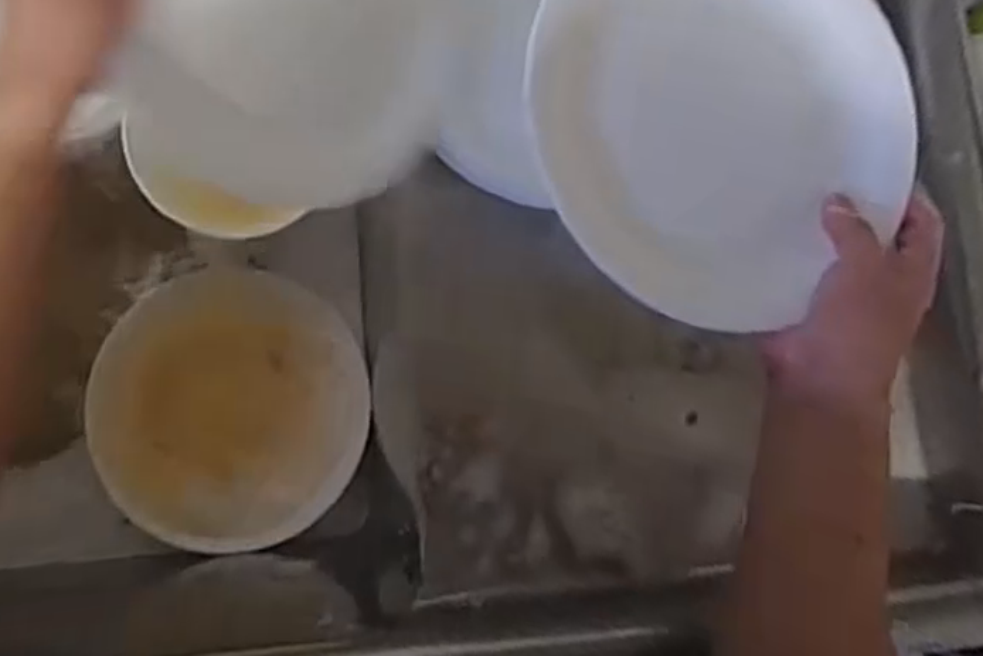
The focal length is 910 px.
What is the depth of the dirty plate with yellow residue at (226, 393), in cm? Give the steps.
Opposite edges: (226, 267), (226, 555)
Actual size: about 26.3 cm
Size in the image = 555 - 267 = 288 px
Distance = focal length * actual size / size in the image = 910 * 26.3 / 288 = 83.1 cm
